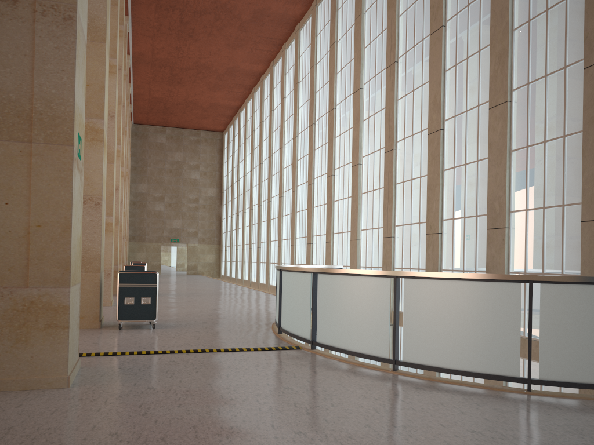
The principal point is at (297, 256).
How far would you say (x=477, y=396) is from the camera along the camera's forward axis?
293 inches

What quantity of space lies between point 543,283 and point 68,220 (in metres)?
7.07

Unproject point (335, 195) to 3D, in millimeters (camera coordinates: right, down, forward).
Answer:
(2009, -3158, 26739)

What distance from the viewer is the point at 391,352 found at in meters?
20.4

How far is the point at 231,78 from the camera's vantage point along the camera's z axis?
43654 mm

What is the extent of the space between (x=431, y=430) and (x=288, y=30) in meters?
33.4

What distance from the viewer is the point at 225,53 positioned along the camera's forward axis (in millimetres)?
38291

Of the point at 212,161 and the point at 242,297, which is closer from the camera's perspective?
the point at 242,297

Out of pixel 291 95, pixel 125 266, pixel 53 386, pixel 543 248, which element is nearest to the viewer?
pixel 53 386

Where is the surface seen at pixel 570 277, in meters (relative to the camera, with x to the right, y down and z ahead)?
(4.00, 0.32, 7.50)

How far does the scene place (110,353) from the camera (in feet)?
32.7

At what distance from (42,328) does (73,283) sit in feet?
2.65

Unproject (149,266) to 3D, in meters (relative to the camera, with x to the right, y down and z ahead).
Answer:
(-17.16, 1.18, 59.66)

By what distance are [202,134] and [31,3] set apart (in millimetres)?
55605

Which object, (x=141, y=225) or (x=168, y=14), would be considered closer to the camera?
(x=168, y=14)

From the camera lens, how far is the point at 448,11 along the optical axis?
679 inches

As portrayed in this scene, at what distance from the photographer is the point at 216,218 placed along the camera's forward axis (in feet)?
203

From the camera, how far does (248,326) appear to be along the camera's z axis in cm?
1473

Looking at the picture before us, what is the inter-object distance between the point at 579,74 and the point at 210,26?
90.3ft

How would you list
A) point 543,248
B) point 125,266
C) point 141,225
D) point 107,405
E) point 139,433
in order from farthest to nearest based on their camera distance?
1. point 141,225
2. point 125,266
3. point 543,248
4. point 107,405
5. point 139,433

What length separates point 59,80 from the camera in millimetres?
7435

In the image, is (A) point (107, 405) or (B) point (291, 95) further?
(B) point (291, 95)

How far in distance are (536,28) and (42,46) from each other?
12.0 m
